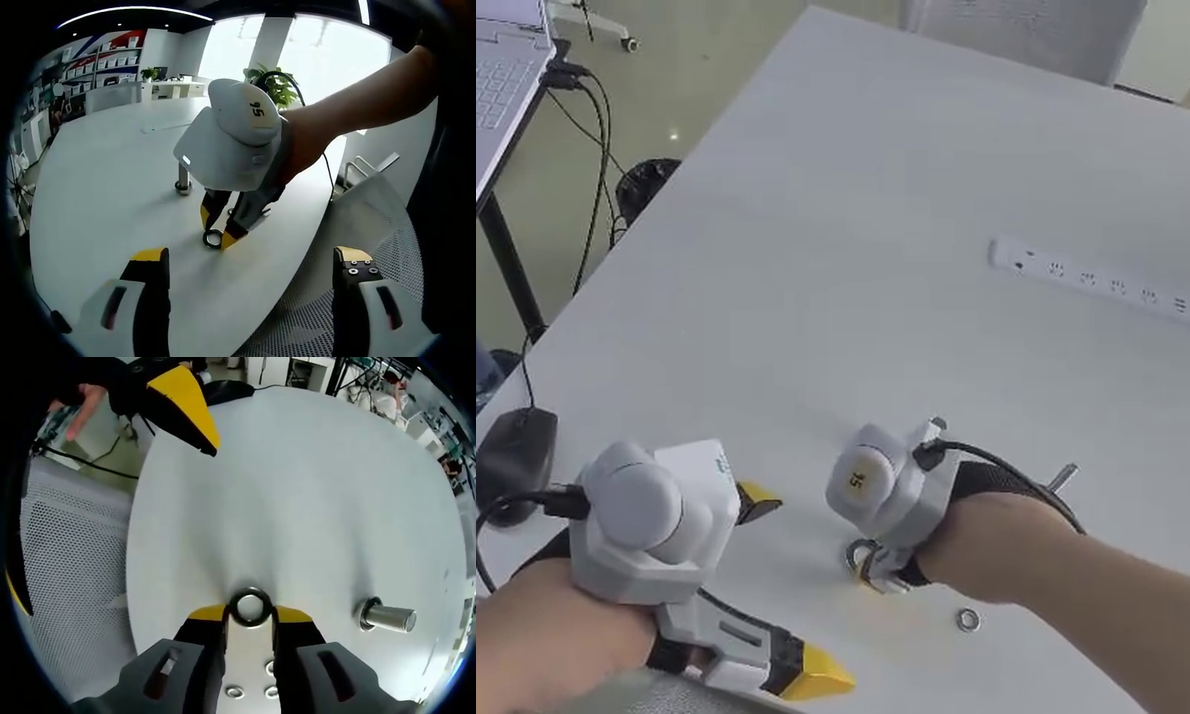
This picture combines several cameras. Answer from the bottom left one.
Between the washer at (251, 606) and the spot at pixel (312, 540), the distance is 3.1 inches.
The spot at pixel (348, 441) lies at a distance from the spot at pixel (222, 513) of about 8.7 inches.
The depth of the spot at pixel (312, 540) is 5.3 inches.
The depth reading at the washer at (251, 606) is 4.8 inches.
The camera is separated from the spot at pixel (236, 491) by 5.8 inches.
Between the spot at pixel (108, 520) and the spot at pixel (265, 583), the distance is 7.2 inches.
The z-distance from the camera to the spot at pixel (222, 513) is 5.6 inches.
